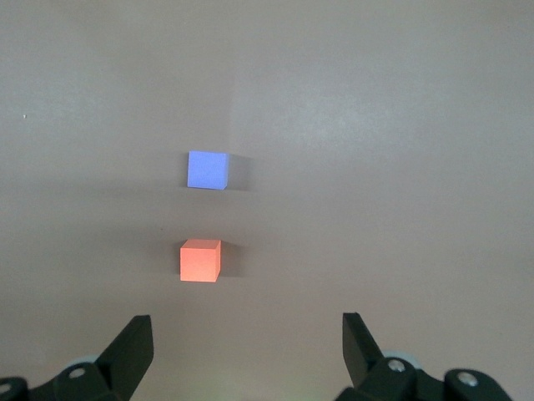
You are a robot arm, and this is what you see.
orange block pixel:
(200, 260)
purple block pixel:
(208, 170)
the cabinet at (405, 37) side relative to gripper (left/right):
not in the image
